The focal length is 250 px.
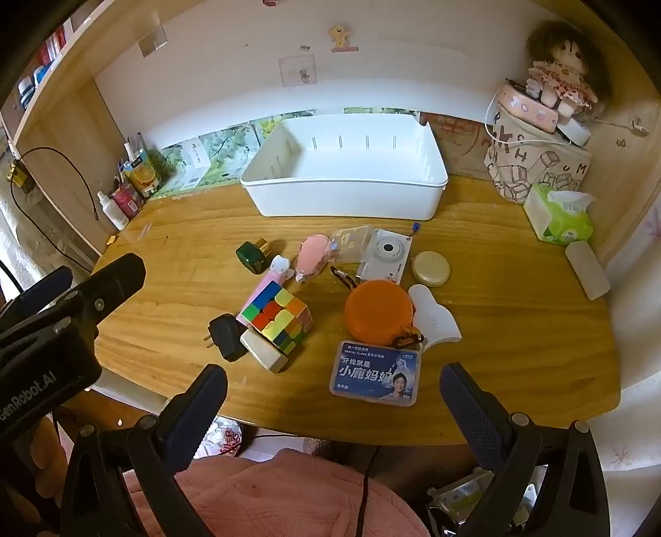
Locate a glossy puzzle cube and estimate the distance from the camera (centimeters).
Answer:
[281,320], 26.3 centimeters

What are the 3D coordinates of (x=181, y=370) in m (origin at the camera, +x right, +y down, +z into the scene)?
(-0.215, 0.111, 0.301)

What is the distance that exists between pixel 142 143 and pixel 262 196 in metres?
0.519

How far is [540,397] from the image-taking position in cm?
22.7

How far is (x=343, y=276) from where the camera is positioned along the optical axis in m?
0.343

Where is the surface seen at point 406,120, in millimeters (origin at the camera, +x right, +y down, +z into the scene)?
(146, -349, 421)

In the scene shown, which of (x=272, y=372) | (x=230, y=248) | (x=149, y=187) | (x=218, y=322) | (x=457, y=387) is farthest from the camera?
(x=149, y=187)

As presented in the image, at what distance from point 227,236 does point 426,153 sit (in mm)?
401

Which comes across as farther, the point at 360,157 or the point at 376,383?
the point at 360,157

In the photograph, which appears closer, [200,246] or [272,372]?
[272,372]

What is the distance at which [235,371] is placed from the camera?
0.295m

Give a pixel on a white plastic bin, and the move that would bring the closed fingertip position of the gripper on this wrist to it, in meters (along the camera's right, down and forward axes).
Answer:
(347, 194), offset (0.017, -0.176, 0.217)

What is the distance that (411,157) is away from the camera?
1.538 ft

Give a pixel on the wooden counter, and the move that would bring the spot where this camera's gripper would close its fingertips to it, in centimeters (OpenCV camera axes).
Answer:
(516, 330), offset (24.3, 1.5, 14.8)

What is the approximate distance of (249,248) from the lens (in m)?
0.342

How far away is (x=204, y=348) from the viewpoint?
1.034 ft

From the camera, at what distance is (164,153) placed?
520 mm

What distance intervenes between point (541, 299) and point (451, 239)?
174mm

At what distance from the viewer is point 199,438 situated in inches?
2.86

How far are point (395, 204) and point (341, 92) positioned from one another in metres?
0.279
